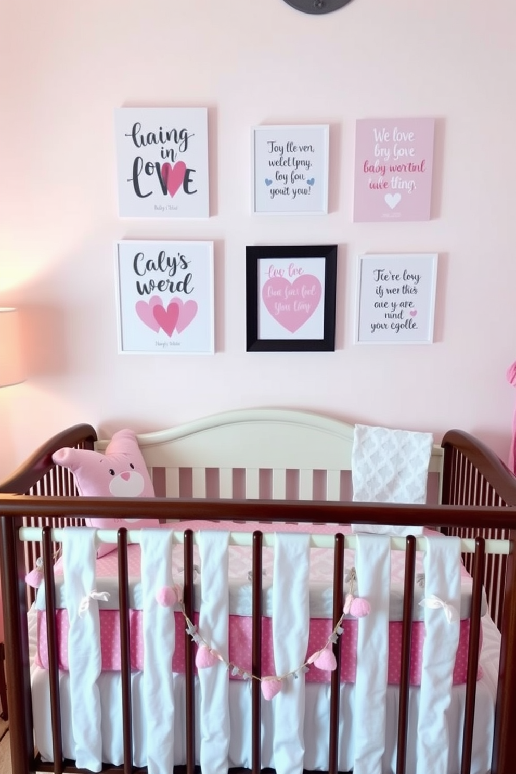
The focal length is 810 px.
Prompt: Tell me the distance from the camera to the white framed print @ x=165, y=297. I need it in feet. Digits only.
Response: 9.7

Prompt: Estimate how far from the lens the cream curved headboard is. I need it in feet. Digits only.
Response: 9.8

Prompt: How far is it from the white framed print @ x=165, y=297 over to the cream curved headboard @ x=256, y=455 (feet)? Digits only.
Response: 2.2

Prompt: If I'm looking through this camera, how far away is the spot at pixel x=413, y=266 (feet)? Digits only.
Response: 9.5

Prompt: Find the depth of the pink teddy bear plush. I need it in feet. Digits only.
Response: 8.9

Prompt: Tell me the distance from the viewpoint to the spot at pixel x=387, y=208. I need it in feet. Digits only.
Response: 9.4

